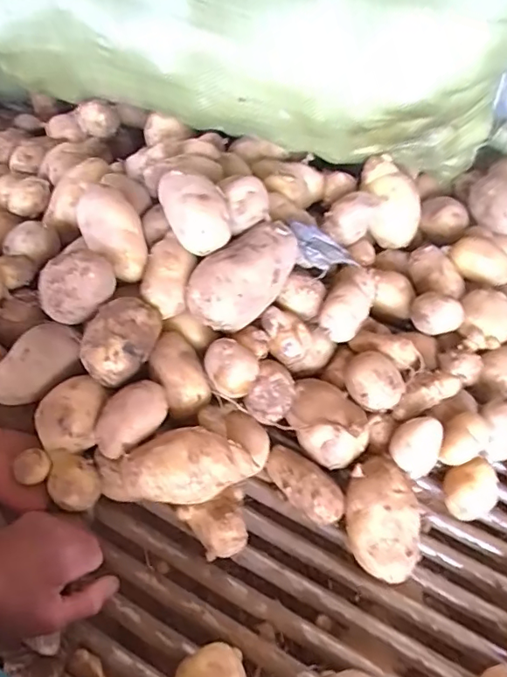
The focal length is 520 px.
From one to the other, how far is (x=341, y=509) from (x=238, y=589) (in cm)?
11.7

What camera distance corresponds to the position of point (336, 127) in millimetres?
604

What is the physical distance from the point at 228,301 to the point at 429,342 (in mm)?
260

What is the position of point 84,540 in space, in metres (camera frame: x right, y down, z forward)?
(-0.137, 0.163, 0.422)

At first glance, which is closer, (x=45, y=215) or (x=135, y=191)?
(x=135, y=191)

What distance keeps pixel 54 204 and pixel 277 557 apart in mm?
456

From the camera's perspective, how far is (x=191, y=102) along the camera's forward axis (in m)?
0.653

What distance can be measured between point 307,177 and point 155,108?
0.787 feet

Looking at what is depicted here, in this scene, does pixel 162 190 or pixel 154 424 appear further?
pixel 162 190

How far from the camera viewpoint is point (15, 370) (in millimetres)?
475

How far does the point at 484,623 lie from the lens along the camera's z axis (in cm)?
46.0

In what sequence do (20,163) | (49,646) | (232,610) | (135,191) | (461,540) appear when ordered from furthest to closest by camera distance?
(20,163), (135,191), (461,540), (232,610), (49,646)

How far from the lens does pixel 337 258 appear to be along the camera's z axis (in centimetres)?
54.9

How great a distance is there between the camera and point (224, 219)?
483mm

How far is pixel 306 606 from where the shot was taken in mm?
463

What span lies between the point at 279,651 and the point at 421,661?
0.120 m

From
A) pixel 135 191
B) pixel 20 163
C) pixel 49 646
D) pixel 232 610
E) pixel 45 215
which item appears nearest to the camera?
pixel 49 646

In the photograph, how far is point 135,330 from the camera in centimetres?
47.9

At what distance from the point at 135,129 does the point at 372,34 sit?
1.197 ft

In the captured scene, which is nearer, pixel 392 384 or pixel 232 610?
pixel 232 610

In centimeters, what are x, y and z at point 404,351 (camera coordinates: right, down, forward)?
(16.0, 1.3, 55.2)

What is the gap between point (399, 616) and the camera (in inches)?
18.15

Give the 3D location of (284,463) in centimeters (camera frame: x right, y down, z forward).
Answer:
(3.0, 11.9, 49.9)
